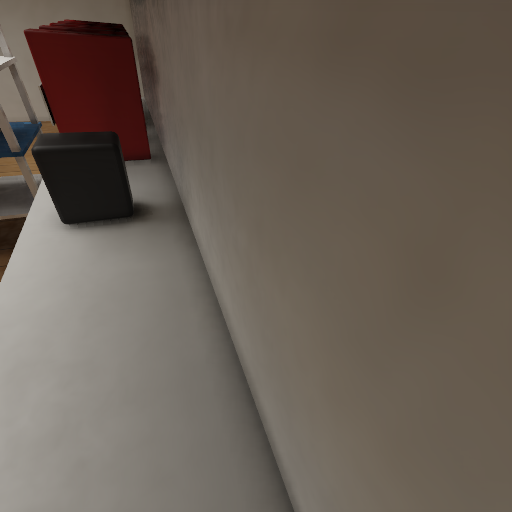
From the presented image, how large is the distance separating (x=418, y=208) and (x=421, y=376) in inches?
2.26

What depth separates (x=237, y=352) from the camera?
382 mm

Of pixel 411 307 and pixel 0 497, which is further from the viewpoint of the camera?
pixel 0 497

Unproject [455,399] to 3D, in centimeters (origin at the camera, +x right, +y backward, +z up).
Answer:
(6.1, -8.6, -4.4)

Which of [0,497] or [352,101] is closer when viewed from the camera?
[352,101]

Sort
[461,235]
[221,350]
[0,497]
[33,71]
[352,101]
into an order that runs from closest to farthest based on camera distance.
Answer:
1. [461,235]
2. [352,101]
3. [0,497]
4. [221,350]
5. [33,71]

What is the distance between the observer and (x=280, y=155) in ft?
0.540

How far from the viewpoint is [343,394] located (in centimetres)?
14.6

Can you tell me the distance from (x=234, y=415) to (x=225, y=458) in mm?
42

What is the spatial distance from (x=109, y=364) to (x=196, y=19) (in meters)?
0.405

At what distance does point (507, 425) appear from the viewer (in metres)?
0.073

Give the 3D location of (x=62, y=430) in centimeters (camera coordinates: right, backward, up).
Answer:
(-20.7, -30.0, -18.7)

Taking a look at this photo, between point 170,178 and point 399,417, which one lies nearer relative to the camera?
point 399,417

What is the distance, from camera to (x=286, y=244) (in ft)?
0.584

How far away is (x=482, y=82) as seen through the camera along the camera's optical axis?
65mm

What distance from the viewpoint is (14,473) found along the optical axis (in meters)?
0.270

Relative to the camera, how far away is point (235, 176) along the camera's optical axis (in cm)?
25.2

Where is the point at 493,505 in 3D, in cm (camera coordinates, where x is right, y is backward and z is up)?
(6.8, -8.0, -7.2)

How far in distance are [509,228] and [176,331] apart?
39.8cm

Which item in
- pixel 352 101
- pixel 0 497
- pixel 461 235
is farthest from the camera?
pixel 0 497

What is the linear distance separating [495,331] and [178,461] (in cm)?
32.1

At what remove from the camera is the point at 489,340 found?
7.4 centimetres

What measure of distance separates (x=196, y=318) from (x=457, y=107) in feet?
1.323
